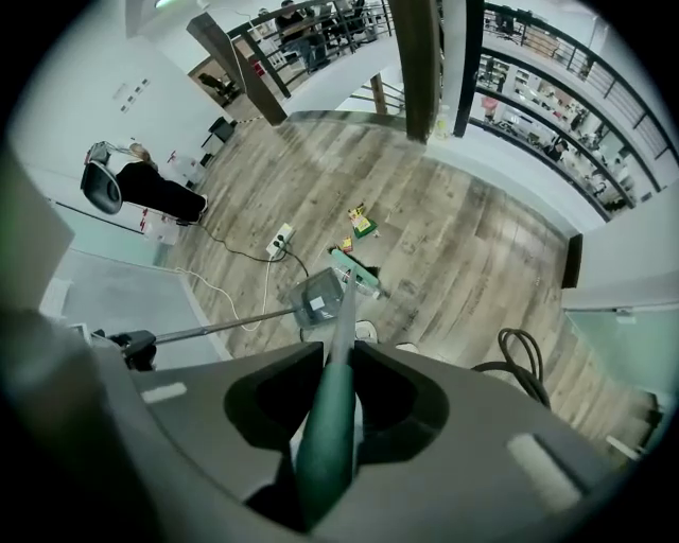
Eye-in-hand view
Query: Estimate depth: the spot at (x=352, y=172).
Result: About 907 mm.
Query: What distance separates the spot at (x=360, y=220) from the spot at (x=260, y=150)?
Result: About 1411 mm.
Query: Depth to the spot at (x=260, y=150), please.
Result: About 1322 mm.
Query: Which is further into the scene, the spot at (x=266, y=140) or the spot at (x=463, y=171)?
Result: The spot at (x=266, y=140).
Query: Compared with the spot at (x=330, y=273), is the spot at (x=207, y=259) closer to the camera? Write 1 for yes and 0 for no.
Result: 0
Query: Let me know the depth of the spot at (x=360, y=220).
Result: About 805 mm.
